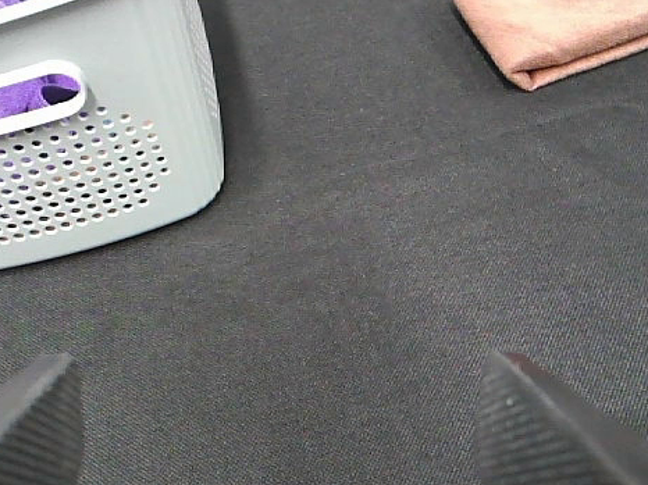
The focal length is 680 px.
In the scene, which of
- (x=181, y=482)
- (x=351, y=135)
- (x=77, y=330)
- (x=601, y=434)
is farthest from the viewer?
(x=351, y=135)

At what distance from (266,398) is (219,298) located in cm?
7.7

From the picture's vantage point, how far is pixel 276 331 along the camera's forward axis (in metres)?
0.417

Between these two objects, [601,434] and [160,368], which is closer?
[601,434]

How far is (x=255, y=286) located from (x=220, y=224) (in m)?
0.060

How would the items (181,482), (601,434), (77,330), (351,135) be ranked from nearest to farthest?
1. (601,434)
2. (181,482)
3. (77,330)
4. (351,135)

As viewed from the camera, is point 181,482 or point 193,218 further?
point 193,218

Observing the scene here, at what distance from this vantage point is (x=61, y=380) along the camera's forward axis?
0.106m

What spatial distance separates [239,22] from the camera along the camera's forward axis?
0.619 meters

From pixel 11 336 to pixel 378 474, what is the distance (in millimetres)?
244

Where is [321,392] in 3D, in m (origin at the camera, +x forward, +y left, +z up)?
(0.391, 0.001, -0.085)

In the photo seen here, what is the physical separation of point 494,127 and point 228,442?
0.961 ft

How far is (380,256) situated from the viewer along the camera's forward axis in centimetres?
44.6

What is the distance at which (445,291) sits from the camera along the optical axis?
42.6cm

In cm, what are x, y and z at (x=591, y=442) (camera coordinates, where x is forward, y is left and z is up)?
(9.0, -3.3, -2.5)

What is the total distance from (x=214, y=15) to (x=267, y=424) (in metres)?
0.404

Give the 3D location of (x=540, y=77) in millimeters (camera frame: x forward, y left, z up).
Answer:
(532, -163, 126)

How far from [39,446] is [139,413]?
306 mm

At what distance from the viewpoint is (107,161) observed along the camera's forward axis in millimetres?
406

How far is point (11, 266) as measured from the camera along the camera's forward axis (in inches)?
18.01

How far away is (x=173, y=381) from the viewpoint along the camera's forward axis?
402 mm

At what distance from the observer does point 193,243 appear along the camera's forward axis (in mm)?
464
